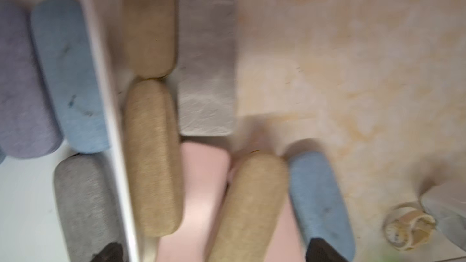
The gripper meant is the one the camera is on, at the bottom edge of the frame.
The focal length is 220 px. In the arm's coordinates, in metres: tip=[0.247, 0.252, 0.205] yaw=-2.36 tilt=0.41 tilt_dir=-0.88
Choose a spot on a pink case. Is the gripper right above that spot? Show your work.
Pink case: pixel (180, 255)
Going straight down, the gripper lands at: (209, 172)
Gap right in the picture ≈ -0.036 m
Gap up in the picture ≈ -0.098 m
Picture right, in the arm's axes = (cos(yaw), sin(yaw)) = (cos(-2.36), sin(-2.36)) = (-0.710, -0.704)
Picture up, in the arm's axes = (-sin(yaw), cos(yaw)) = (0.704, -0.710)
Move = gap right × picture right + gap up × picture up = -0.036 × (-0.710, -0.704) + (-0.098) × (0.704, -0.710) = (-0.043, 0.095) m
New position = tip + move = (0.247, 0.252) + (-0.043, 0.095) = (0.204, 0.347) m
Distance to move = √((-0.043)² + 0.095²) = 0.104 m
Lined up (within 0.02 m)? 0.104 ≥ 0.02, so no
